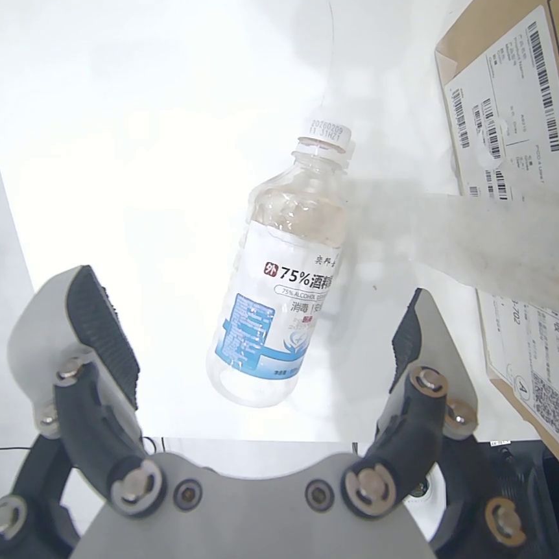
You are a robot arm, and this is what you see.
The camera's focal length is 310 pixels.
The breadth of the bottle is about 0.06 m.
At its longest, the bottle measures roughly 0.17 m.
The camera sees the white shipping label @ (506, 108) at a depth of 0.13 m.
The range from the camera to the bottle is 0.17 m.
